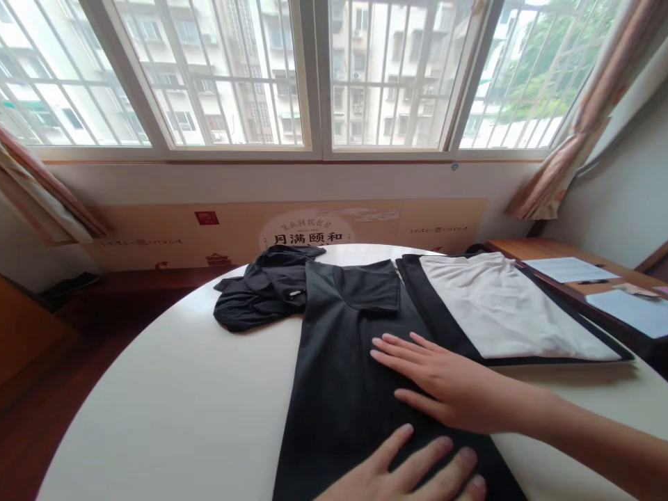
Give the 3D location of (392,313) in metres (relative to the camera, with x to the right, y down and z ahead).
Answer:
(0.109, 0.155, 0.404)

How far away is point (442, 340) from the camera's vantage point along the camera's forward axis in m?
0.339

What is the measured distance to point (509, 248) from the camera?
124.2 cm

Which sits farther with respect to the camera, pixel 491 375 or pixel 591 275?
pixel 591 275

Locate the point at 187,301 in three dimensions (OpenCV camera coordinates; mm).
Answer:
(-305, 143, 477)

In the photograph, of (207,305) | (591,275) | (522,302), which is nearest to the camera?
(522,302)

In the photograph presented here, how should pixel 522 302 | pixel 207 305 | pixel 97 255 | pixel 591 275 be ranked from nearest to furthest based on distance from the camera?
pixel 522 302
pixel 207 305
pixel 591 275
pixel 97 255

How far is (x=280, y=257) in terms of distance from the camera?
594 millimetres

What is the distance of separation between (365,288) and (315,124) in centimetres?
110.1

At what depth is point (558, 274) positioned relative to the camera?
96.9 centimetres

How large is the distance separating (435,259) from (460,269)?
0.064m

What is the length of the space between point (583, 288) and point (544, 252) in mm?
394

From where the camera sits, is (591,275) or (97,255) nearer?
(591,275)

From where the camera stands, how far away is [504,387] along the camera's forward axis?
0.216m

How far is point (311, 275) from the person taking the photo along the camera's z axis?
0.514m

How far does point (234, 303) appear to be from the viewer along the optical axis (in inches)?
17.45

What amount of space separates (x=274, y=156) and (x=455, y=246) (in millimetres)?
1411

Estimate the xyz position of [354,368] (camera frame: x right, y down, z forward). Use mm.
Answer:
(28, 219, 308)

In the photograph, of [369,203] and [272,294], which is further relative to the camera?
[369,203]

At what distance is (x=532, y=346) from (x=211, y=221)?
1.454m

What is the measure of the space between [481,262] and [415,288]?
0.190m

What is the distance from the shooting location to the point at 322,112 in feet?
3.441

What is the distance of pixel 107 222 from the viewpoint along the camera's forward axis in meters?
1.191
